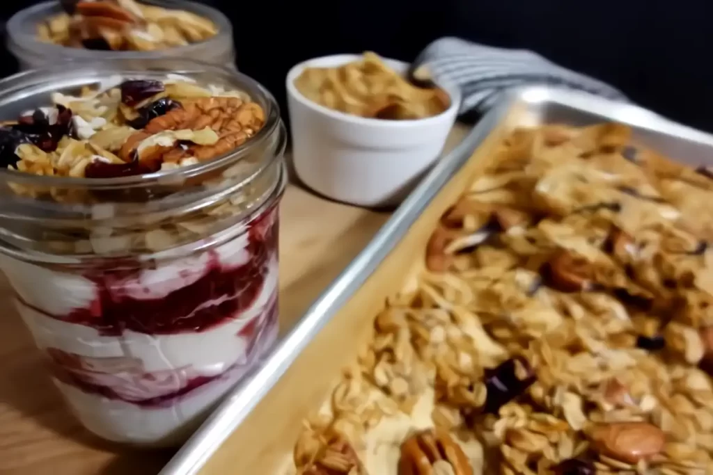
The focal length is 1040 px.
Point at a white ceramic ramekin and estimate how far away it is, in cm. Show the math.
Pixel: (363, 145)
Edge pixels: (292, 132), (437, 158)
Size in pixels = sqrt((437 - 292)^2 + (158 - 132)^2) = 147 px
Actual size: about 6.2 cm
Depth = focal length * actual size / size in pixels = 1040 * 6.2 / 147 = 43.9 cm
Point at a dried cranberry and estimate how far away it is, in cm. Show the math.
Pixel: (118, 169)
Edge pixels: (84, 171), (157, 167)
Size in pixels = sqrt((157 - 84)^2 + (171 - 167)^2) = 73 px
Actual size: about 1.9 cm
Depth = focal length * actual size / size in pixels = 1040 * 1.9 / 73 = 27.1 cm
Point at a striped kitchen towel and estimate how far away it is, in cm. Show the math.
Pixel: (496, 71)
Edge pixels: (413, 63), (624, 97)
Size in pixels = sqrt((624 - 413)^2 + (97 - 63)^2) = 214 px
Actual size: about 10.6 cm
Depth = focal length * actual size / size in pixels = 1040 * 10.6 / 214 = 51.5 cm
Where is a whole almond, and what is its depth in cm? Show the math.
Pixel: (627, 441)
Edge pixels: (590, 438), (664, 442)
Size in pixels = sqrt((664 - 590)^2 + (442 - 438)^2) = 74 px
Actual size: about 2.3 cm
Depth = focal length * actual size / size in pixels = 1040 * 2.3 / 74 = 32.3 cm
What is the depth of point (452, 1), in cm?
57.8
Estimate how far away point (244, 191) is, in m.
0.291
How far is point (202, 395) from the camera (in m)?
0.311
